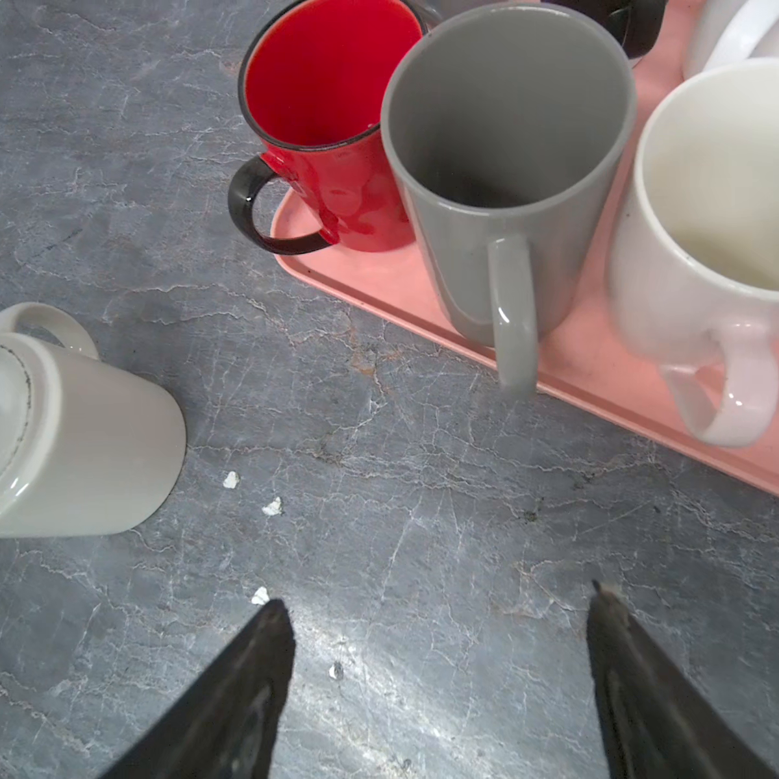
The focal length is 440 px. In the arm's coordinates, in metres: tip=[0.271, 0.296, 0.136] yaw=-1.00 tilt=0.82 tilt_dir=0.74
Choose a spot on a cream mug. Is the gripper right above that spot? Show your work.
Cream mug: pixel (54, 432)
Spot straight below the gripper: (479, 578)
Gap right in the picture: about -0.166 m
Gap up in the picture: about 0.057 m
Picture right, in the arm's axes = (cos(yaw), sin(yaw)) = (cos(-1.00), sin(-1.00)) = (0.540, -0.841)
Picture up, in the arm's axes = (-sin(yaw), cos(yaw)) = (0.841, 0.540)
Move = gap right * picture right + gap up * picture up = -0.166 * (0.540, -0.841) + 0.057 * (0.841, 0.540) = (-0.042, 0.170) m
Target = tip + move = (0.271, 0.296) + (-0.042, 0.170) = (0.229, 0.466) m
Length of the move = sqrt((-0.042)^2 + 0.170^2) = 0.175 m
Lined up (within 0.02 m)? 0.175 >= 0.02, so no
